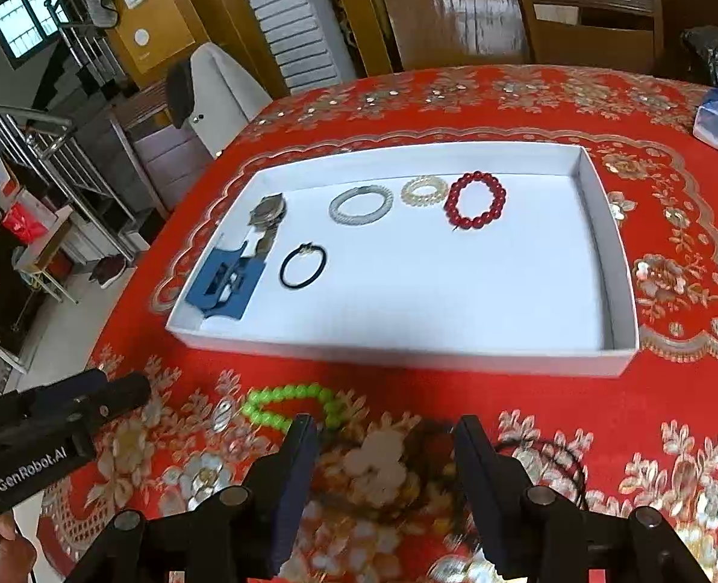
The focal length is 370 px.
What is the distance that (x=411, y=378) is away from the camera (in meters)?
0.226

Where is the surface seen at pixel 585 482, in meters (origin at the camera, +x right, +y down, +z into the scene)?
(0.121, 0.100, 0.153)

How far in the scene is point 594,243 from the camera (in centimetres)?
24.3

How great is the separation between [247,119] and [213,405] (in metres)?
0.825

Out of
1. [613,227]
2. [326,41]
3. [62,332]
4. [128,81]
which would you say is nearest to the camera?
[613,227]

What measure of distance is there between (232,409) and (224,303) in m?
0.094

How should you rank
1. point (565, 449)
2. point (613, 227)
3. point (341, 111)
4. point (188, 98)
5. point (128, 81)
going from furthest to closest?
point (128, 81), point (188, 98), point (341, 111), point (613, 227), point (565, 449)

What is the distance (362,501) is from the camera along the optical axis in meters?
0.186

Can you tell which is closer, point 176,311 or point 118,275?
point 176,311

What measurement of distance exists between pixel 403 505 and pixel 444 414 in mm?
59

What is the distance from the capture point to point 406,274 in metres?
0.277

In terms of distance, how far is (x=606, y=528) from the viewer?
0.058 meters

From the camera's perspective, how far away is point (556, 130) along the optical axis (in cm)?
35.2

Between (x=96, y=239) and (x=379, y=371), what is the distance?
2681mm

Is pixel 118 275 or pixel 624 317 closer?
pixel 624 317

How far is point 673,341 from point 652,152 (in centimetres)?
24.7

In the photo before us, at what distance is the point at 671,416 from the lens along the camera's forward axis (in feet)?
0.503

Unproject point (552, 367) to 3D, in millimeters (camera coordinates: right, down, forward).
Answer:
(110, 42, 189)

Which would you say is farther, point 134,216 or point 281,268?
point 134,216

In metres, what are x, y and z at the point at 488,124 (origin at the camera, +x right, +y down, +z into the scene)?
(0.148, -0.200, 0.389)

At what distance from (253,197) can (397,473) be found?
0.319 metres

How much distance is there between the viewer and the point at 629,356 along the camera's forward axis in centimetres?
15.9

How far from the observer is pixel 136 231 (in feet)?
6.444
